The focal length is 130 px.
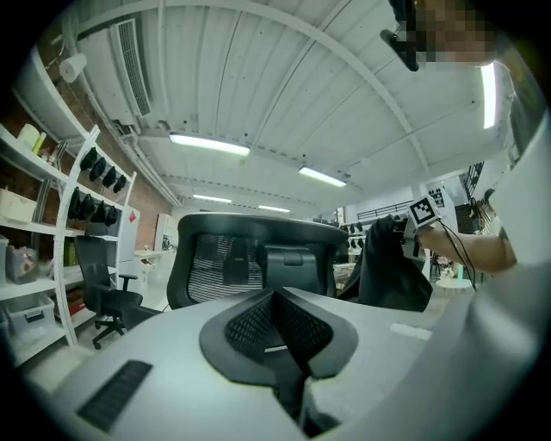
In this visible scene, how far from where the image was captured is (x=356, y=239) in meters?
3.21

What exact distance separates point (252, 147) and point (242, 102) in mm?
906

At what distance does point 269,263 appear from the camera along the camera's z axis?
0.421ft

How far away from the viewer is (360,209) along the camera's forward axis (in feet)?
16.03

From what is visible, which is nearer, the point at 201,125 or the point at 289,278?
the point at 289,278

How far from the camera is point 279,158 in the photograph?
2.45 meters

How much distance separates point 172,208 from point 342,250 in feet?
20.02

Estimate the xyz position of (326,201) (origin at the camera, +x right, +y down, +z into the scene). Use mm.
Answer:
(1923, -730, 4668)

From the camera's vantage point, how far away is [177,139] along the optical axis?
4.732 ft

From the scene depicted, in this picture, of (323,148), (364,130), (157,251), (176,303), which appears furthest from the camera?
(157,251)

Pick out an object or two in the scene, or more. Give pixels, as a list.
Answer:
- clothing (391, 267)

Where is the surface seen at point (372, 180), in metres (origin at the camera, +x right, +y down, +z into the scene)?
(2.647, -1.122, 3.000)

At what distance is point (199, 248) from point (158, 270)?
13.688ft

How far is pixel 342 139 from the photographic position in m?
1.92

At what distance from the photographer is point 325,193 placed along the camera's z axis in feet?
13.61

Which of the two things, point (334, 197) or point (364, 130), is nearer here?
point (364, 130)

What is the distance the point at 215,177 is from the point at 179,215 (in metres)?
2.56

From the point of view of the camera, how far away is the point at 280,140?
2.11m
